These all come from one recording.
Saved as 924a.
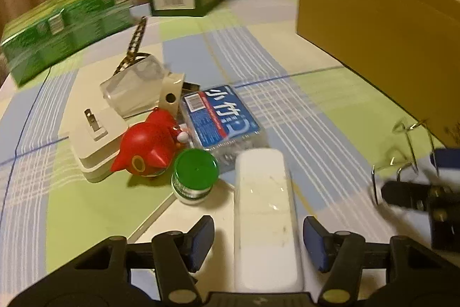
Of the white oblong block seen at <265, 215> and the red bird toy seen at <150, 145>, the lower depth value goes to the white oblong block.
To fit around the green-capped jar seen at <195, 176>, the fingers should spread thirty millimetres.
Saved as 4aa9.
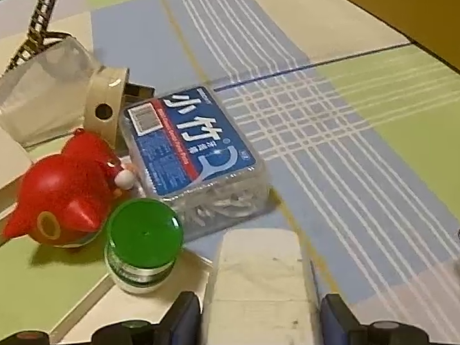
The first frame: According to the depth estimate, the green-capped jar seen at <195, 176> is one hundred seventy-one millimetres from the camera.
